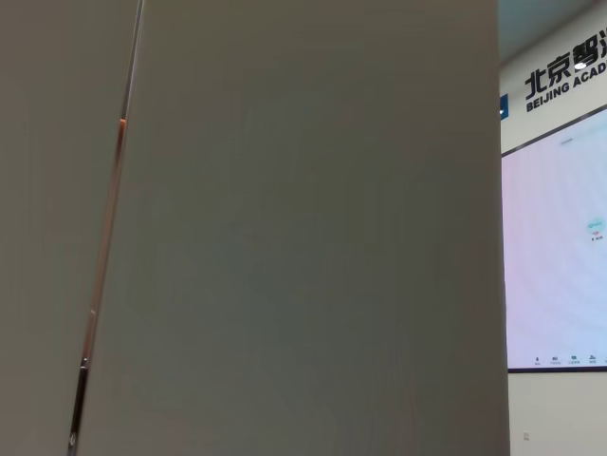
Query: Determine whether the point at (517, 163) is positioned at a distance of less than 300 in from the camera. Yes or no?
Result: Yes.
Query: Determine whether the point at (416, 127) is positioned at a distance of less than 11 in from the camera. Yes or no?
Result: No.
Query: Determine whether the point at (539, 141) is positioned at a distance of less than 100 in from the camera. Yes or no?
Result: No.
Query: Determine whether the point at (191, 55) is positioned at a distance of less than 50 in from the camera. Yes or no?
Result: Yes.
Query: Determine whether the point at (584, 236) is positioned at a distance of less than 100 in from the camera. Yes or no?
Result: No.
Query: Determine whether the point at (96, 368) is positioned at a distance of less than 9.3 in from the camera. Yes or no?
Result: No.
